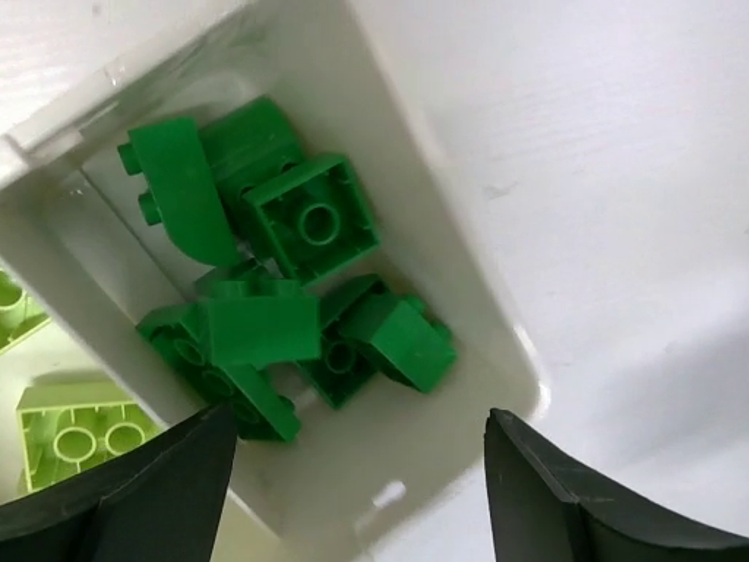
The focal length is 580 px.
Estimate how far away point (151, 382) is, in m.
0.180
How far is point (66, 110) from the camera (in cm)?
11.2
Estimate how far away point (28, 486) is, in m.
0.196
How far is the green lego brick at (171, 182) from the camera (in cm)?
16.7
